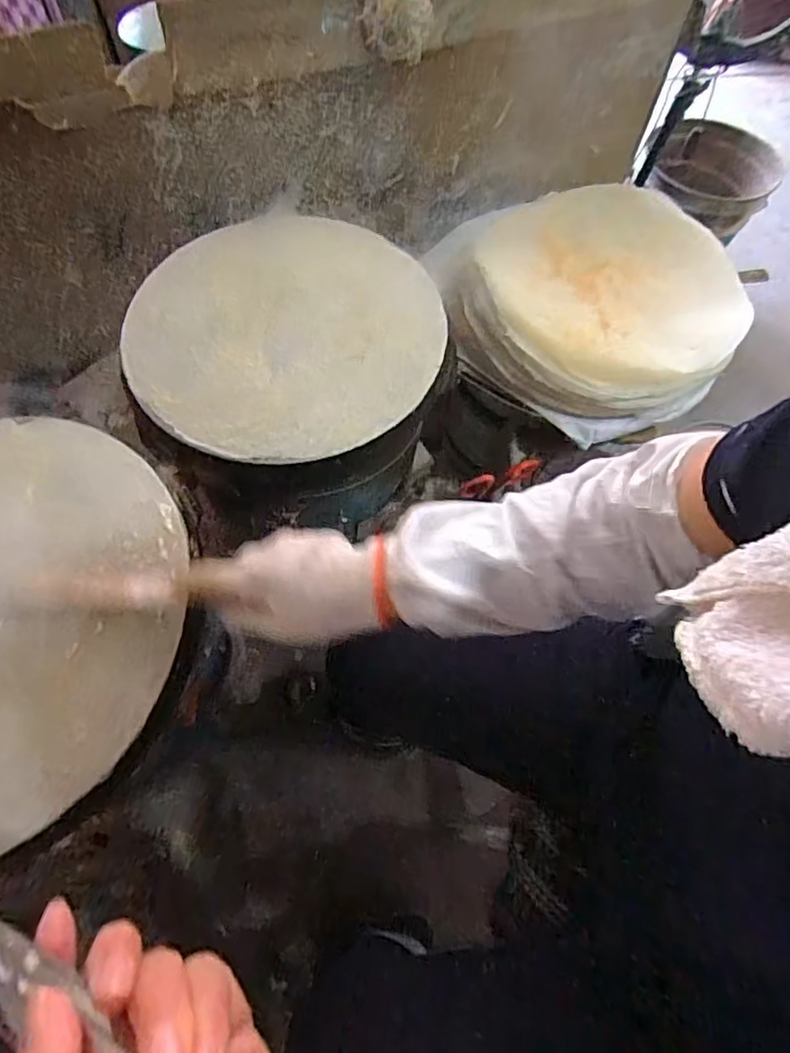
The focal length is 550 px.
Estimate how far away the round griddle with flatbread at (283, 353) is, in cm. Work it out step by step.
Opposite edges: (118, 341), (447, 341)
Actual span ≈ 39.6 cm
Apparent span = 447 − 118 = 329 px
Distance = focal length × actual span / apparent span = 550 × 39.6 / 329 = 66.2 cm
